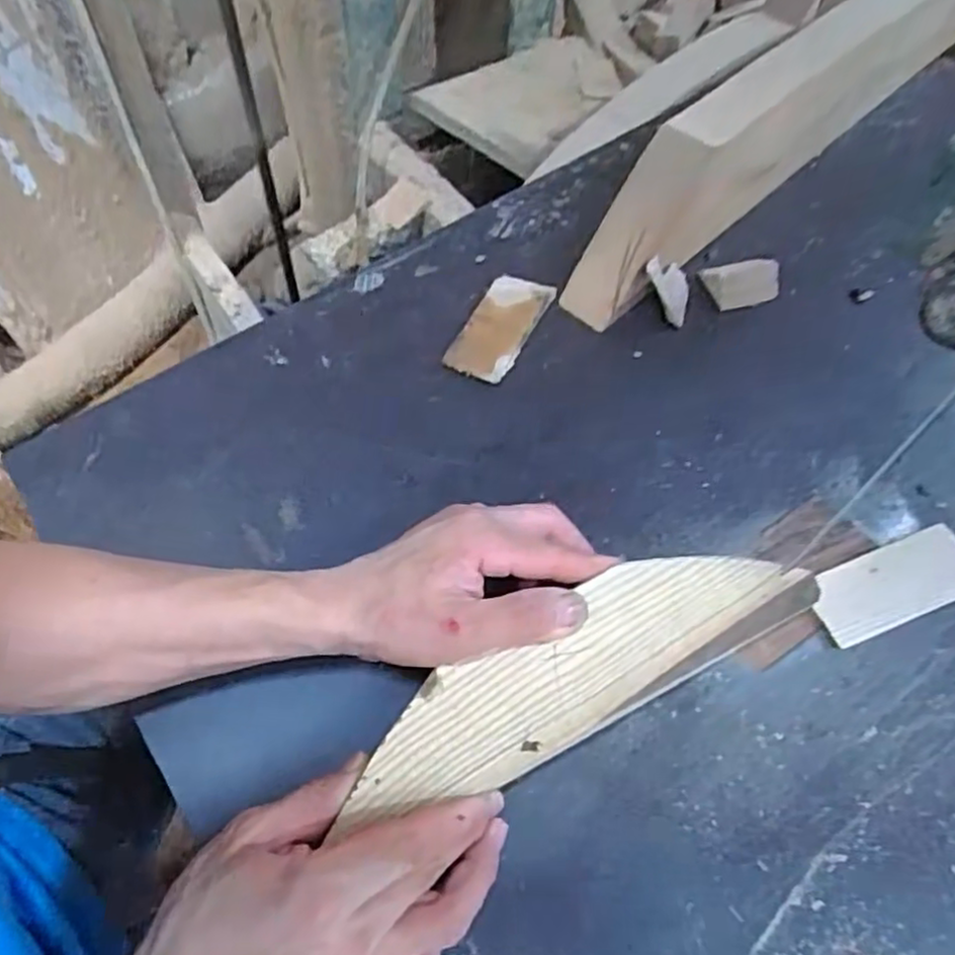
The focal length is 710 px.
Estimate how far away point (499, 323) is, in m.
0.465
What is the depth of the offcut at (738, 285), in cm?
47.9
